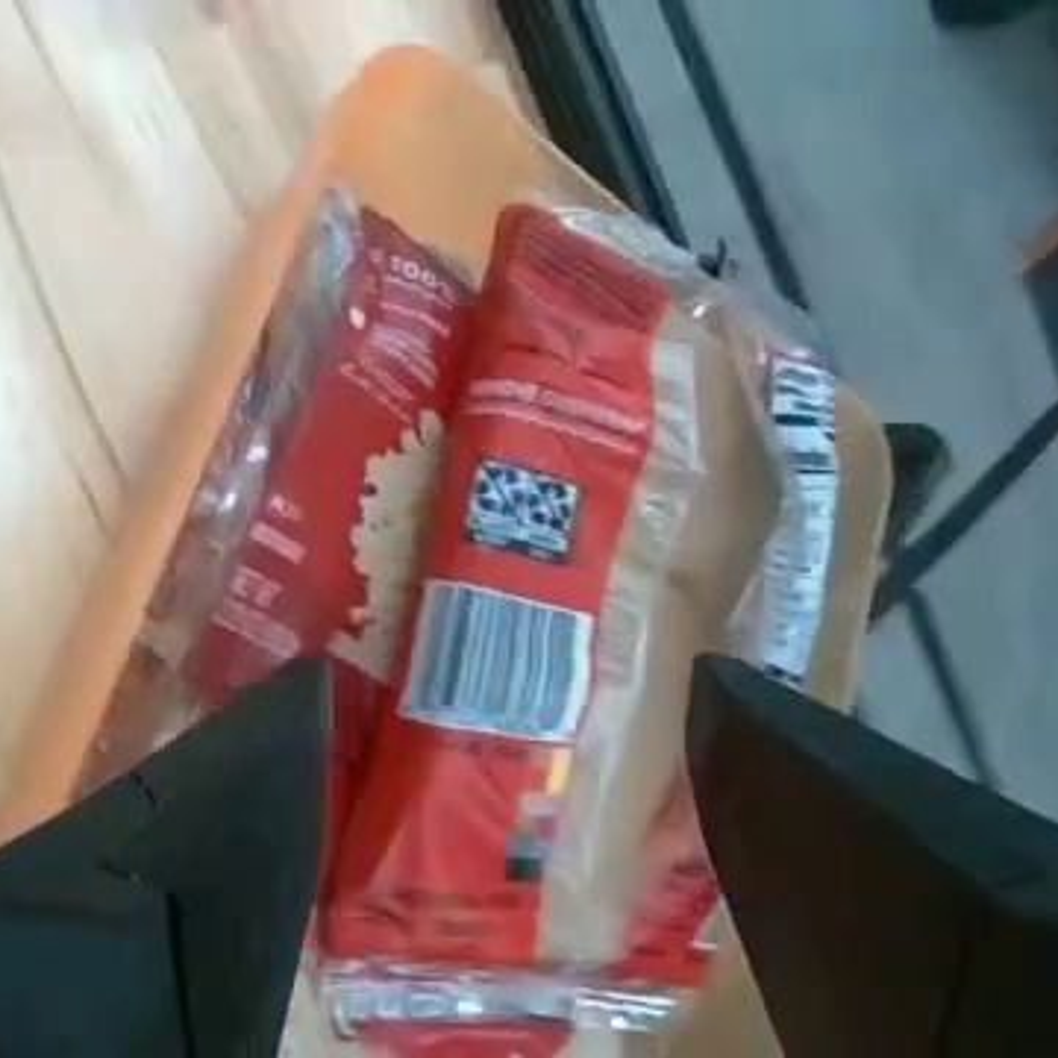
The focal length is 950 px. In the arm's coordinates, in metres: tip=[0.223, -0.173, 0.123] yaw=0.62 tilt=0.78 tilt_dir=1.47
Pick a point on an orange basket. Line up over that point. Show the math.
Orange basket: pixel (409, 95)
Spot straight below the gripper: (154, 706)
Offset right in the image ≈ 0.025 m
Offset up in the image ≈ 0.125 m
Image right, in the arm's axes = (cos(yaw), sin(yaw)) = (cos(0.62), sin(0.62)) = (0.814, 0.581)
Image up, in the arm's axes = (-sin(yaw), cos(yaw)) = (-0.581, 0.814)
Move = offset right × image right + offset up × image up = 0.025 × (0.814, 0.581) + 0.125 × (-0.581, 0.814) = (-0.052, 0.116) m
Goal = tip + move = (0.223, -0.173) + (-0.052, 0.116) = (0.171, -0.057) m
Distance to move = √((-0.052)² + 0.116²) = 0.127 m
Already lined up (within 0.02 m)? 0.127 ≥ 0.02, so no
